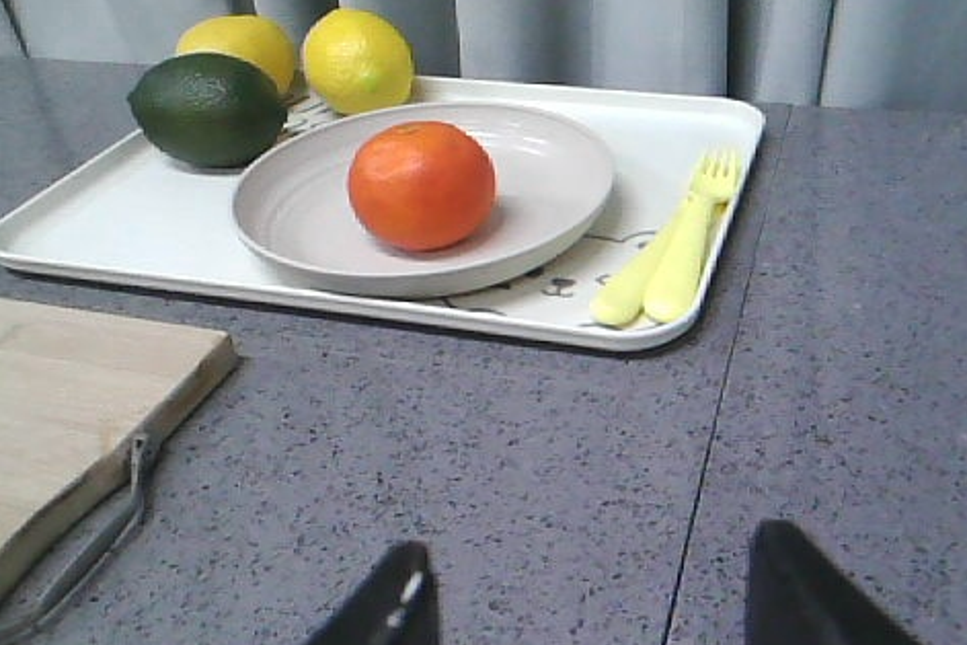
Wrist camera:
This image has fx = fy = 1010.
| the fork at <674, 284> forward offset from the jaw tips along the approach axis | 34.7 cm |
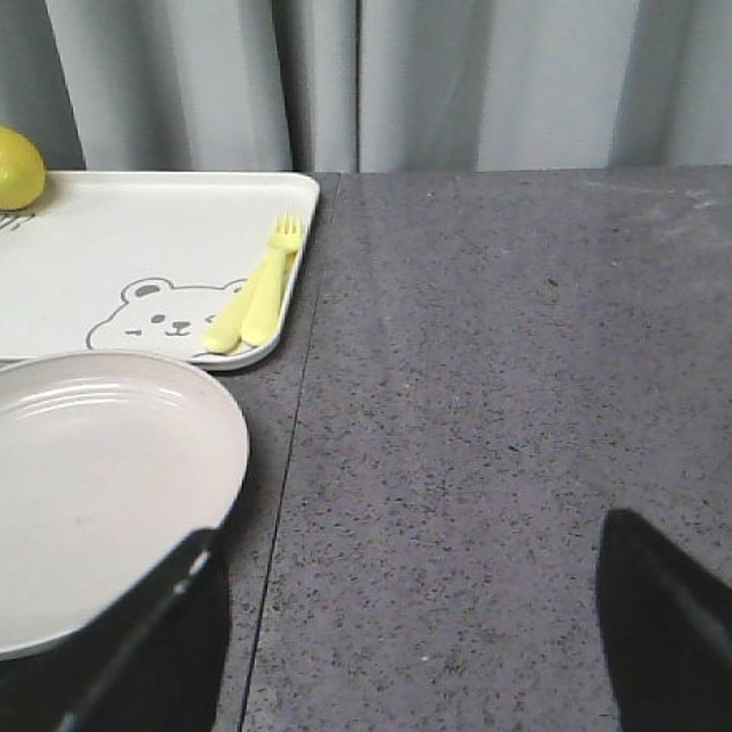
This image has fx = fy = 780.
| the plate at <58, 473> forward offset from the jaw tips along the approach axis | 27.5 cm |
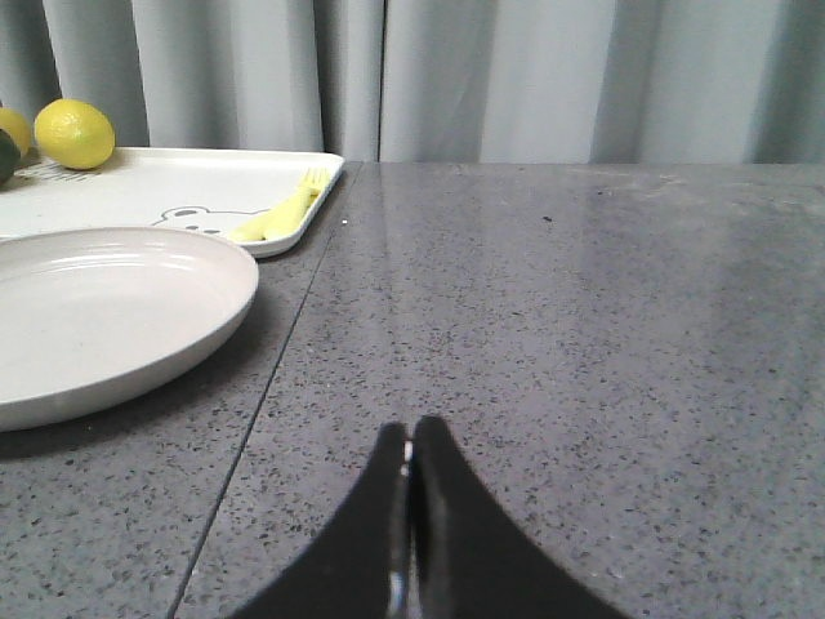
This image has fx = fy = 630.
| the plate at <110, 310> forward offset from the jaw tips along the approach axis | 22.9 cm |
